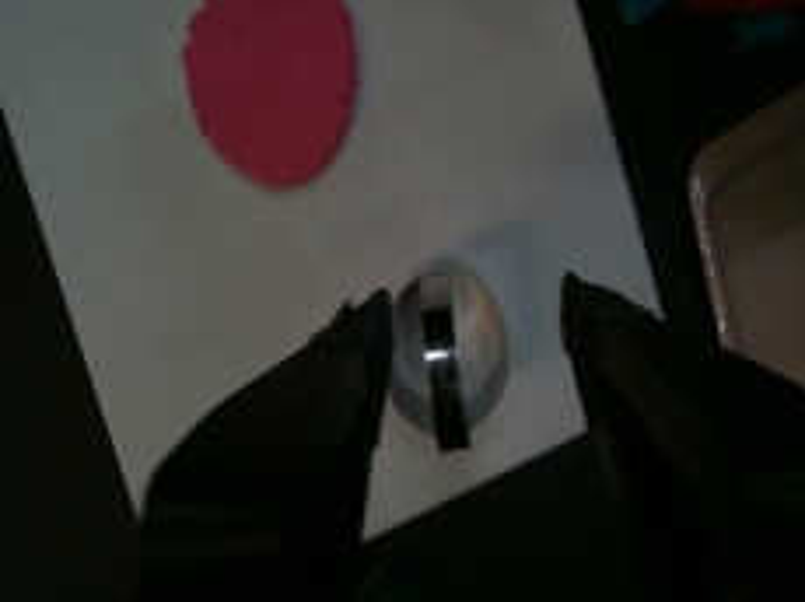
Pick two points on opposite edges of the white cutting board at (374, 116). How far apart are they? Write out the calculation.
Physical span ≈ 28.6 cm
Edges: (41, 211), (590, 56)
Apparent span = √((590 − 41)² + (211 − 56)²) = 570 px
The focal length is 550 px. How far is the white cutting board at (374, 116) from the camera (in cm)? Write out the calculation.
Depth = focal length × physical span / apparent span = 550 × 28.6 / 570 = 27.6 cm
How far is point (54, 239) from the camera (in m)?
0.279
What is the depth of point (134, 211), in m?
0.277
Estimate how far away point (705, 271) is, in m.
0.265
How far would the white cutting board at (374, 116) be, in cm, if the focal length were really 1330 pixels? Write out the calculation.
Depth = focal length × physical span / apparent span = 1330 × 28.6 / 570 = 66.7 cm
